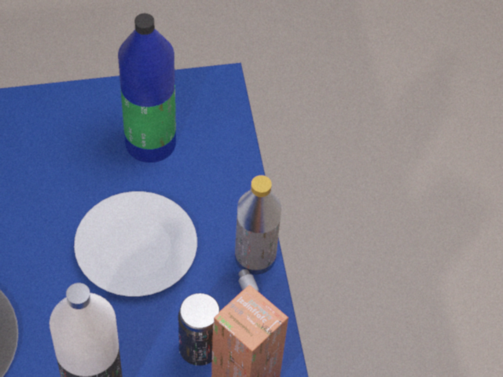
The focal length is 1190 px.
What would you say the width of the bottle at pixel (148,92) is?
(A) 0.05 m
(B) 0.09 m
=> B
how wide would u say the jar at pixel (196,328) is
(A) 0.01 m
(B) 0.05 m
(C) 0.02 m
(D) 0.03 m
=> B
